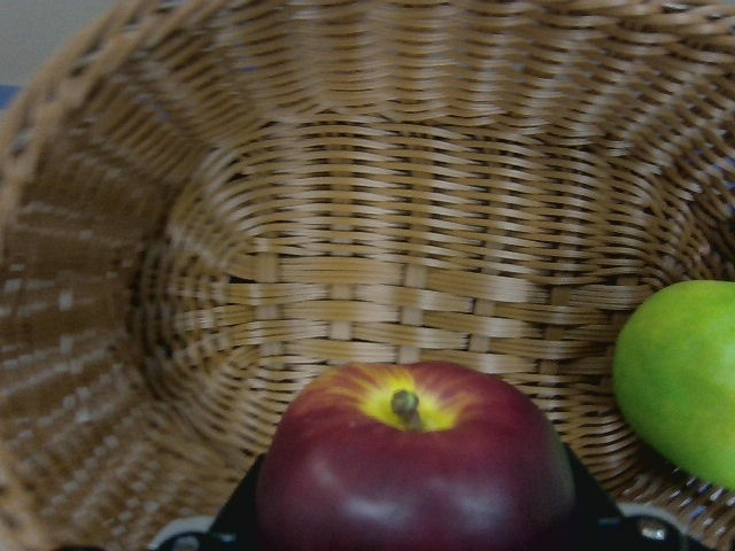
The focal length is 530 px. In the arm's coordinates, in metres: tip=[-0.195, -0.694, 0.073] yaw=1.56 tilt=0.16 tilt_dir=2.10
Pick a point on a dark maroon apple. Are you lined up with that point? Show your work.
Dark maroon apple: at (415, 471)
Spot straight below the gripper: (375, 403)
Gap right in the picture: about -0.008 m, after correcting for the viewing angle (in raw pixels, the point is right of the landing spot)
Gap up in the picture: about 0.019 m, after correcting for the viewing angle (in raw pixels, the point is below the landing spot)
Picture right, in the arm's axes = (cos(yaw), sin(yaw)) = (cos(1.56), sin(1.56)) = (0.011, 1.000)
Picture up, in the arm's axes = (-sin(yaw), cos(yaw)) = (-1.000, 0.011)
Move = gap right * picture right + gap up * picture up = -0.008 * (0.011, 1.000) + 0.019 * (-1.000, 0.011) = (-0.019, -0.008) m
New position = tip + move = (-0.195, -0.694) + (-0.019, -0.008) = (-0.214, -0.702) m
Distance to move = sqrt((-0.019)^2 + (-0.008)^2) = 0.021 m
Lined up (within 0.02 m)? 0.021 >= 0.02, so no
